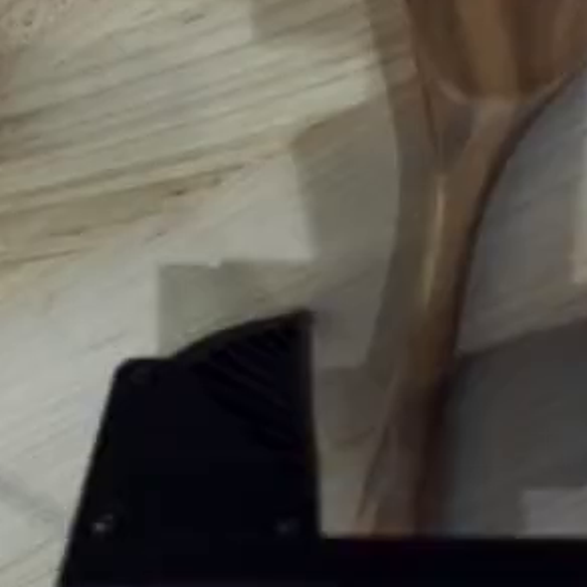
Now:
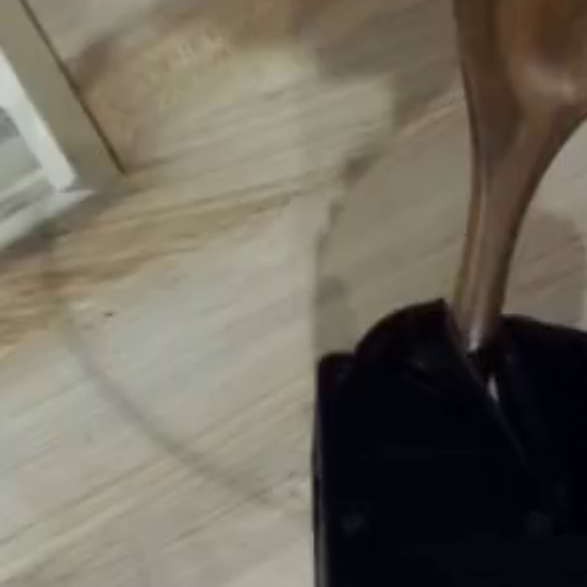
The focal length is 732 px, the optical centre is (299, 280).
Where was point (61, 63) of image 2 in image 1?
out of view
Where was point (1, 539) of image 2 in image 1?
out of view
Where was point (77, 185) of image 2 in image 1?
out of view
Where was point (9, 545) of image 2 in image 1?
out of view
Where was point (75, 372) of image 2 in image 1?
out of view
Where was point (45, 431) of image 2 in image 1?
out of view
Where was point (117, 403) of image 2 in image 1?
out of view
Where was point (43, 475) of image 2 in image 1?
out of view
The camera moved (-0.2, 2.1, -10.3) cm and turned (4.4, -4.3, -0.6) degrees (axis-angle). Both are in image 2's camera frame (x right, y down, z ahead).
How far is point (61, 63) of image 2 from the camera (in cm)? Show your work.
Same point in image 1: out of view, so can't triangulate
Depth by eye ≈ 30.2 cm
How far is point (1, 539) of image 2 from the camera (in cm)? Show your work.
Same point in image 1: out of view, so can't triangulate
Depth by eye ≈ 33.7 cm
